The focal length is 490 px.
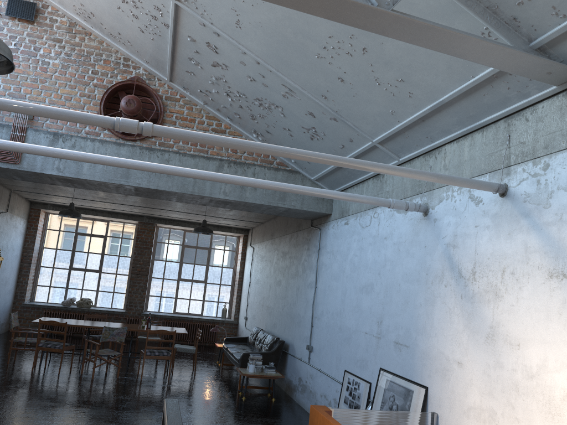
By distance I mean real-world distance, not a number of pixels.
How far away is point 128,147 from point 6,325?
374 inches

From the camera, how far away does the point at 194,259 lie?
16.9 metres

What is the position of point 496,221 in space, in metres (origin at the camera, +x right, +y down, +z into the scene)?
(1.88, 0.08, 4.35)

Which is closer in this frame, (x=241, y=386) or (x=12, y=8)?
(x=12, y=8)

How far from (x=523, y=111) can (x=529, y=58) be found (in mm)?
840

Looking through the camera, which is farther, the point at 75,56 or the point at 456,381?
the point at 75,56

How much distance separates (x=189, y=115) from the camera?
8302 millimetres

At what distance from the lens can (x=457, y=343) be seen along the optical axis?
15.2 ft

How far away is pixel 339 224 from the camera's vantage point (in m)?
8.17

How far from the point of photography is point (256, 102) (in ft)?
23.0

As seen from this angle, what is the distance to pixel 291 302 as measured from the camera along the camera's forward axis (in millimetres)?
10357

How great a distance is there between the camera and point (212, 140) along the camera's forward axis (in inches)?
144

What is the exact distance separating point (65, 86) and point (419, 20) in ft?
21.1

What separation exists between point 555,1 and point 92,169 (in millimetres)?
6592

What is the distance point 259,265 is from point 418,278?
886cm

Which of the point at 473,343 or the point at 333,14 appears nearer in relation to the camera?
the point at 333,14

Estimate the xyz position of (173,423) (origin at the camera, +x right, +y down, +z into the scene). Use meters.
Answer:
(-0.81, 1.55, 3.60)

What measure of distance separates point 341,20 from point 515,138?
6.46ft

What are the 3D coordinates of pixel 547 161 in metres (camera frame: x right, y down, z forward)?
(2.07, -0.40, 3.85)

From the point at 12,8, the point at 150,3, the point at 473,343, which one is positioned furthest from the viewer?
the point at 12,8

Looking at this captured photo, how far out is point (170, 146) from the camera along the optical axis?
8153mm

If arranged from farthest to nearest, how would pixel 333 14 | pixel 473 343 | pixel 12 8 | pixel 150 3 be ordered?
pixel 12 8
pixel 150 3
pixel 473 343
pixel 333 14

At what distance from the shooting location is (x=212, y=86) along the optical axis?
7379 mm
